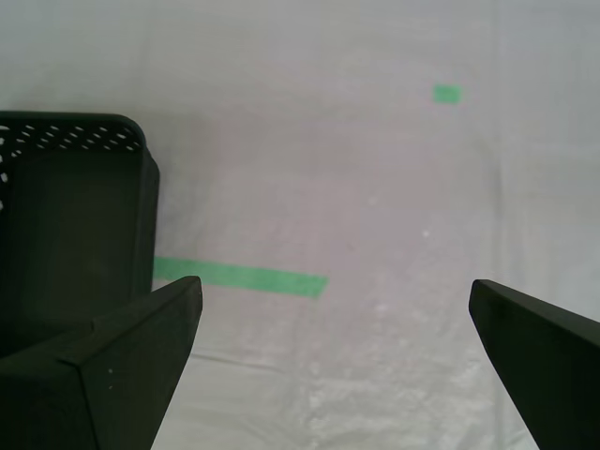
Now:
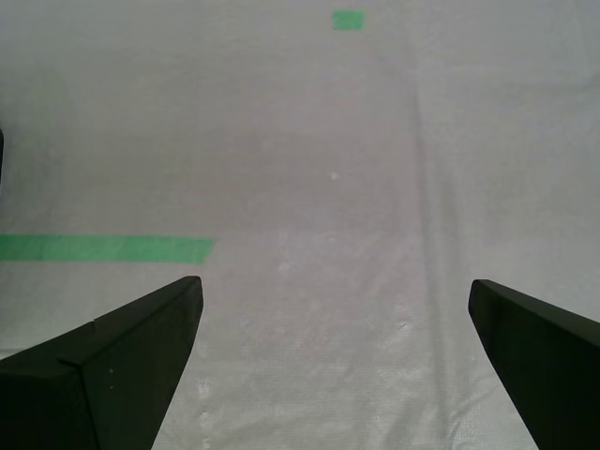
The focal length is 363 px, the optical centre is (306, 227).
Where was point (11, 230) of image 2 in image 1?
[166, 254]
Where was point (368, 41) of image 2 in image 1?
[461, 116]
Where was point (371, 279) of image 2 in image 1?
[450, 324]
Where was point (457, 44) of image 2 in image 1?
[536, 125]
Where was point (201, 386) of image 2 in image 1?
[312, 397]
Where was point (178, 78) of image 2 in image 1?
[302, 134]
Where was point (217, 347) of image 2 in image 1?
[326, 367]
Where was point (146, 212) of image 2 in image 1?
[273, 250]
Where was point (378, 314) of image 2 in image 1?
[453, 353]
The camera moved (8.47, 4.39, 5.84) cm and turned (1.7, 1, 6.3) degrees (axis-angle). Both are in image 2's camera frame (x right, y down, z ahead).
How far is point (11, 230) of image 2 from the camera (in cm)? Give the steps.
Match in image 1: (166, 254)
Lens distortion: small
Without the rotation = (166, 254) rotated by (-1.7, -1, -6.3) degrees = (163, 281)
Shift in x = 163 - 11 = 152 px
Pixels from centre = 163 - 306 = -143 px
Depth = (focal length * move right - pixels from centre * move ahead) / shift = (363 * 8.47 - (-143) * 5.84) / 152 = (3074.61 - (-835.12)) / 152 = 3909.73 / 152 = 25.7 cm
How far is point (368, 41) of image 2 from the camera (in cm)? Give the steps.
Match in image 1: (461, 116)
Lens distortion: small
Without the rotation = (461, 116) rotated by (-1.7, -1, -6.3) degrees = (440, 113)
Shift in x = 440 - 368 = 72 px
Pixels from centre = 440 - 306 = 134 px
Depth = (focal length * move right - pixels from centre * move ahead) / shift = (363 * 8.47 - 134 * 5.84) / 72 = (3074.61 - 782.56) / 72 = 2292.05 / 72 = 31.8 cm
